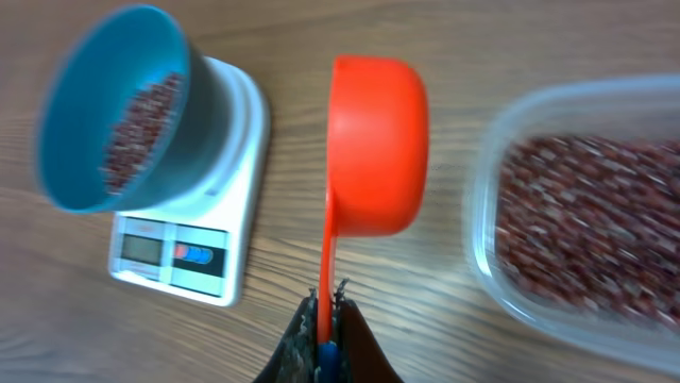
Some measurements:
Query: Which is nearer to us in this shot, the spot at pixel <167, 314> or the spot at pixel <611, 221>?
Result: the spot at pixel <611, 221>
Query: Looking at this photo, is the spot at pixel <34, 79> or the spot at pixel <116, 202> farther from where the picture was taken?
Result: the spot at pixel <34, 79>
Query: Straight-line distance, the spot at pixel <474, 26> to the spot at pixel <488, 332>?
Result: about 0.224 m
Query: How far back from the lens is the spot at pixel <388, 315>?
Result: about 0.243 m
Query: Out of the spot at pixel <474, 26> and the spot at pixel <488, 332>, which is closer in?
Result: the spot at pixel <488, 332>
Query: How far do you reckon the spot at pixel <116, 202> is from the spot at pixel <167, 314>?
Result: about 0.143 m
